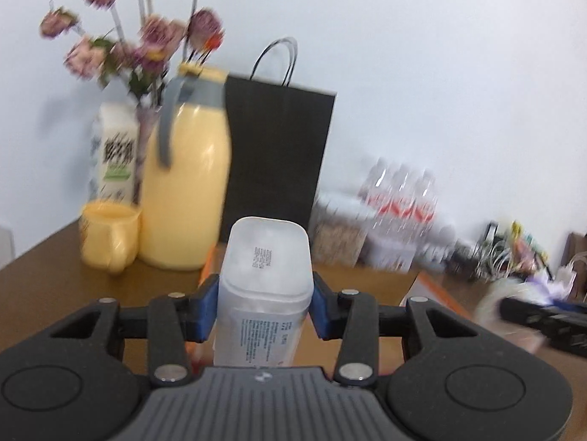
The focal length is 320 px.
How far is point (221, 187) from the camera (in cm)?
50.1
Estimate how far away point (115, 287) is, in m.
0.387
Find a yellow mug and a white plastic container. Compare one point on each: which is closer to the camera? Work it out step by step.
Yellow mug: at (109, 225), depth ≈ 40.4 cm
White plastic container: at (265, 277), depth ≈ 12.6 cm
Depths: 12.6 < 40.4
Closer: white plastic container
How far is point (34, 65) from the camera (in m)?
0.631
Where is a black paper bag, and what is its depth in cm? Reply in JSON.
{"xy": [279, 125], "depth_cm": 58.3}
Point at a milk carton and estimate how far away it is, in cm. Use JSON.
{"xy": [116, 125], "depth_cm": 50.8}
